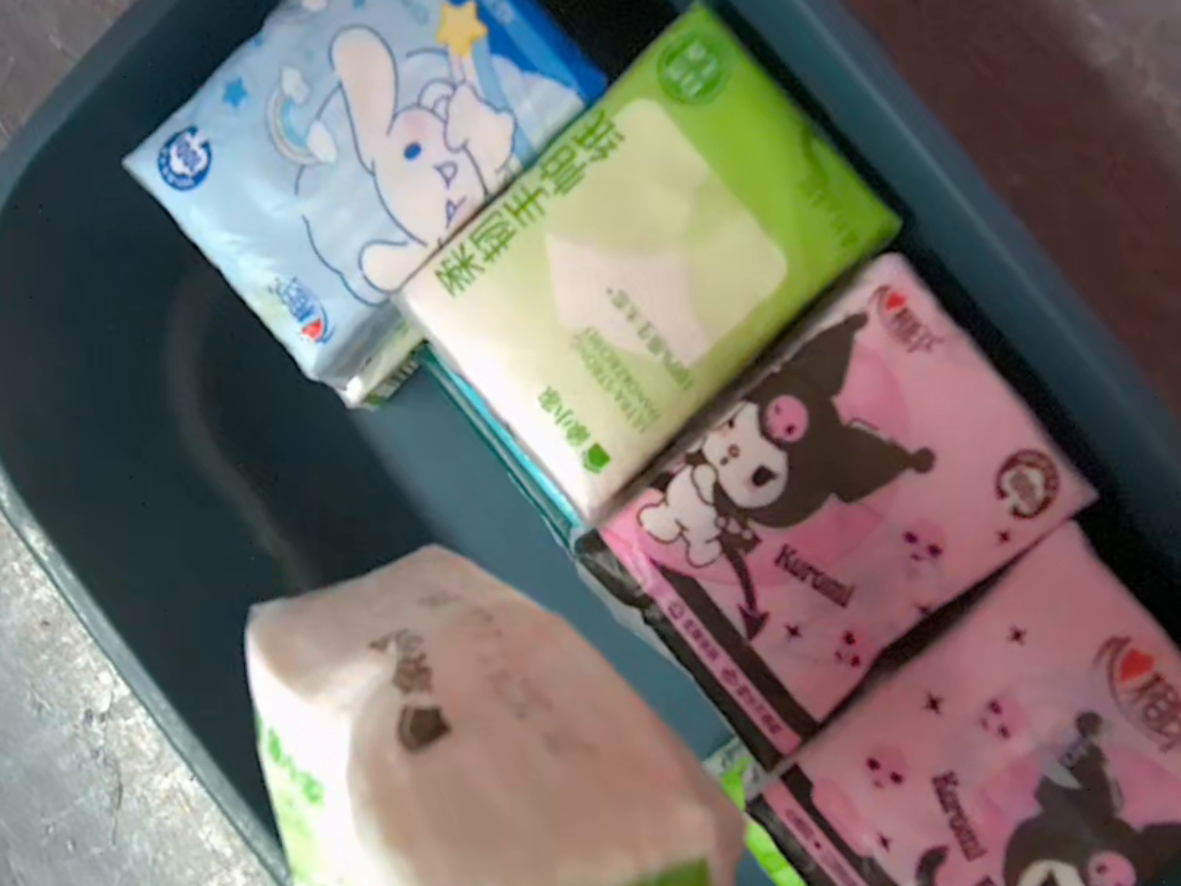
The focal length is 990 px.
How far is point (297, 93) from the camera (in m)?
0.174
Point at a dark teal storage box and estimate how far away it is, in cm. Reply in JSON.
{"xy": [187, 479], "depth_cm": 23.0}
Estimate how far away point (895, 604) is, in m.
0.169
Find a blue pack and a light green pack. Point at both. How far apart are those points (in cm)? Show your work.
Blue pack: pixel (401, 87), depth ≈ 17.4 cm
Light green pack: pixel (686, 216), depth ≈ 17.1 cm
Difference across the image ≈ 5.4 cm
Depth difference = 17.4 − 17.1 = 0.3 cm
Distance = √(difference across the image² + depth difference²) = √(5.4² + 0.3²) = 5.4 cm
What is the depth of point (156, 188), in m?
0.180
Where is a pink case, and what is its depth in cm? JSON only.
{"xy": [1039, 767], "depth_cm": 16.8}
